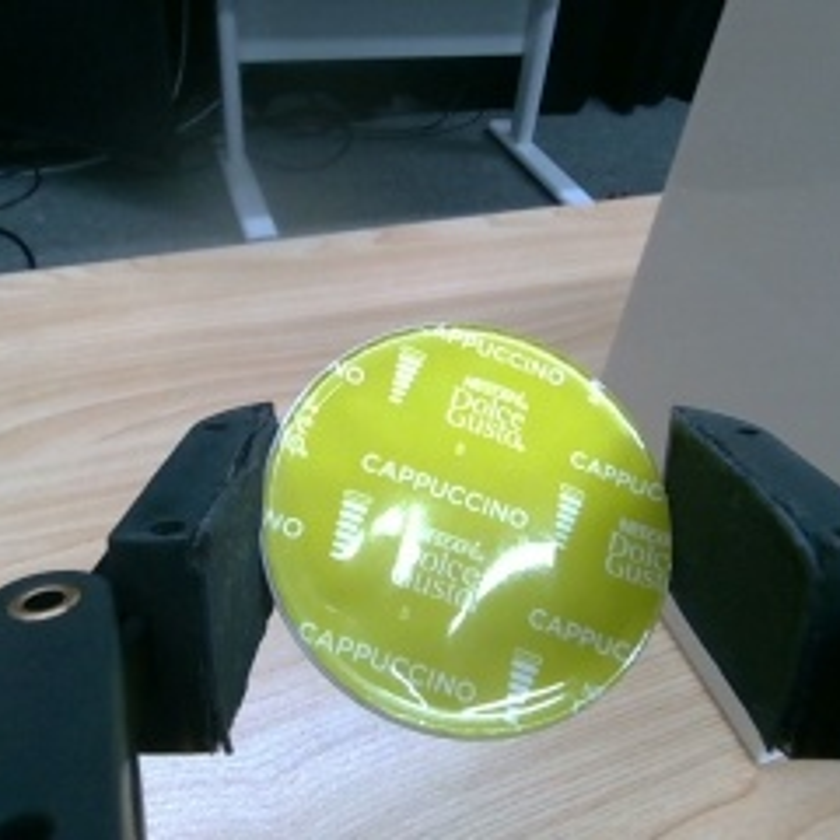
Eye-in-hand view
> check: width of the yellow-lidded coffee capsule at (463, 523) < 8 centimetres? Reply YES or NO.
YES
